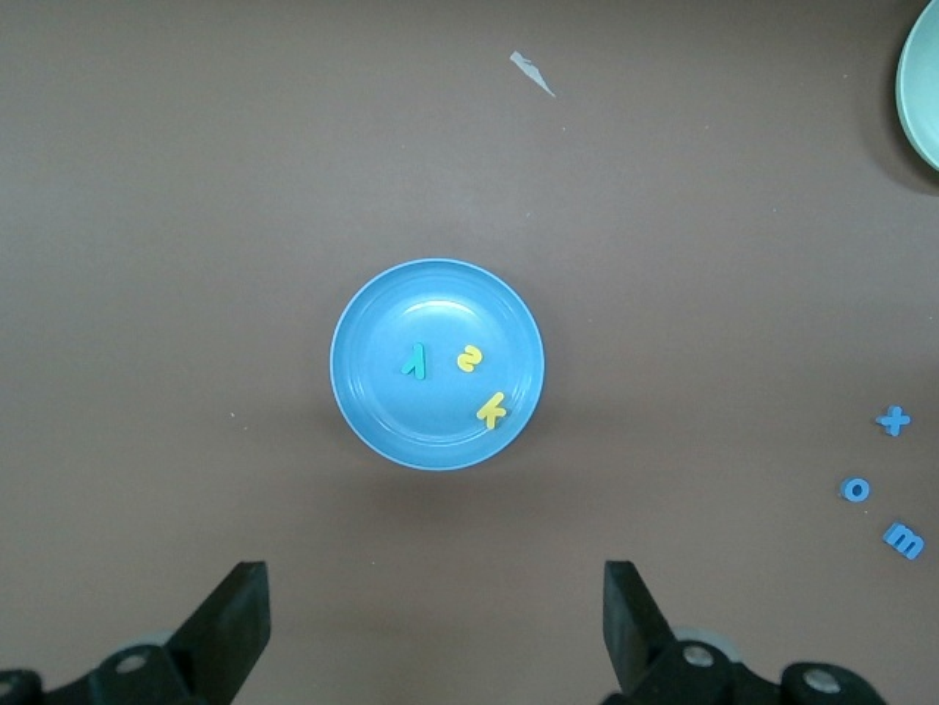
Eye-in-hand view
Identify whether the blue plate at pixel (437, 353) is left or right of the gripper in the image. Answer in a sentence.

The blue plate at pixel (437, 353) lies to the gripper's left.

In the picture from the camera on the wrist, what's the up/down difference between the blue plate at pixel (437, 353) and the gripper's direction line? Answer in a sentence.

Aligning the fingers with the blue plate at pixel (437, 353), as seen in the wrist camera, takes a vertical move of 3.4 cm up.

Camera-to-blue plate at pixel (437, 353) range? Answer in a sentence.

The distance between the lens and the blue plate at pixel (437, 353) is 54.5 cm.

